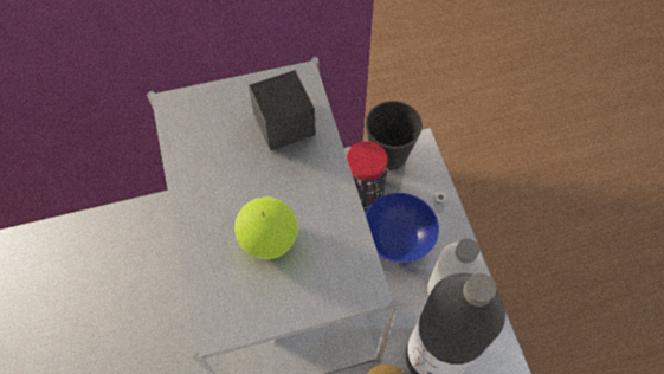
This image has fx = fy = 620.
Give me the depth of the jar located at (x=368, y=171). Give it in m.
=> 0.904m
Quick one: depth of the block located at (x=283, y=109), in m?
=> 0.691m
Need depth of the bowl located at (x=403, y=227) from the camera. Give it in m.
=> 0.975m
